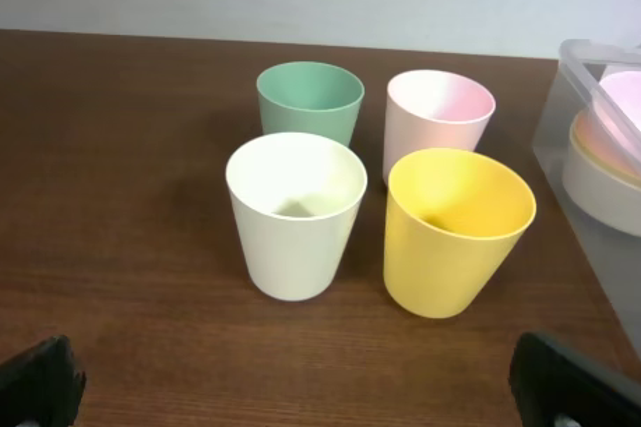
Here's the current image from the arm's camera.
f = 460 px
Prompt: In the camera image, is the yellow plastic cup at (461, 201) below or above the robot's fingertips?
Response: Above

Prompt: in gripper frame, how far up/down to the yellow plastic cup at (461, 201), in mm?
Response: Down: 56 millimetres

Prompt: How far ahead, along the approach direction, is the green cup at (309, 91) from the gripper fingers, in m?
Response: Around 0.297 metres

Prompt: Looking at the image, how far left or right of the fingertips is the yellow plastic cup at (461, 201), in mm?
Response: Right: 102 millimetres

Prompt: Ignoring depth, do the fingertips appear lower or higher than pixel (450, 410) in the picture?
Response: Higher

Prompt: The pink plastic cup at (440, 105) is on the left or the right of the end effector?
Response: Right

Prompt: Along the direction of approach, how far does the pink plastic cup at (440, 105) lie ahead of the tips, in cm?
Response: Around 28.6 centimetres

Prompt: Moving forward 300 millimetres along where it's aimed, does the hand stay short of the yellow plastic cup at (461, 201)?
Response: No

